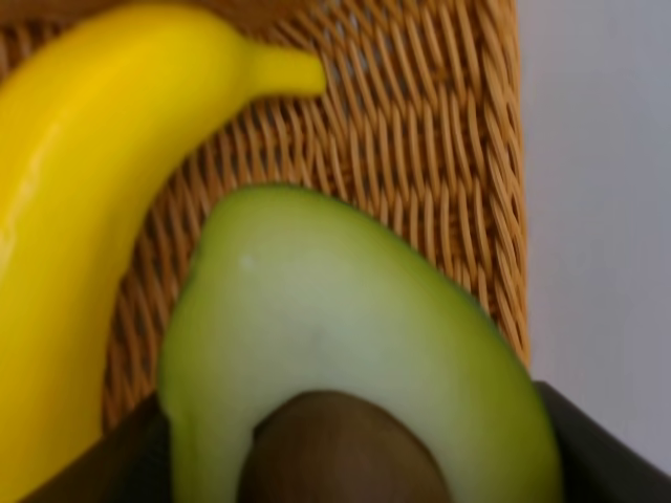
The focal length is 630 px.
When the yellow banana at x=95, y=241 and the light orange-tan basket at x=419, y=137 are compared by distance to the camera, the closer is the yellow banana.
For the spot at pixel x=380, y=165 versus the spot at pixel x=63, y=141, closer to the camera is the spot at pixel x=63, y=141.
Of the two, the spot at pixel x=92, y=130 and the spot at pixel x=496, y=198, the farther is the spot at pixel x=496, y=198.
Measured point to point, the yellow banana at x=95, y=241 and the light orange-tan basket at x=419, y=137 are 9.6cm apart.
Depth-wise, of the spot at pixel x=315, y=101 and the spot at pixel x=585, y=425, the nearer is the spot at pixel x=585, y=425.
The estimated distance from the spot at pixel x=380, y=165 to the spot at pixel x=315, y=101 is 2.6cm.
